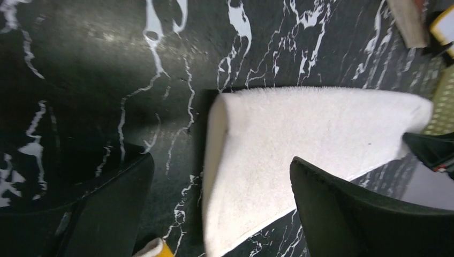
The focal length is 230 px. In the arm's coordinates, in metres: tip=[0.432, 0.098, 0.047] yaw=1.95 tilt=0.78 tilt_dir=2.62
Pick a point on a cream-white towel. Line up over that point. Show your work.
Cream-white towel: at (338, 127)
Going straight down, the gripper lands at: (196, 143)
Offset right in the picture ~ 0.200 m
Offset up in the picture ~ -0.037 m, ignoring height (the point only appears above the landing spot because of the viewpoint)
Picture right, in the arm's axes = (cos(yaw), sin(yaw)) = (cos(1.95), sin(1.95)) = (-0.370, 0.929)
Picture up, in the arm's axes = (-sin(yaw), cos(yaw)) = (-0.929, -0.370)
Move = offset right * picture right + offset up * picture up = 0.200 * (-0.370, 0.929) + (-0.037) * (-0.929, -0.370) = (-0.040, 0.199) m
Target = tip + move = (0.432, 0.098) + (-0.040, 0.199) = (0.392, 0.297) m
Length of the move = sqrt((-0.040)**2 + 0.199**2) = 0.203 m
Already lined up (within 0.02 m)? 0.203 >= 0.02, so no
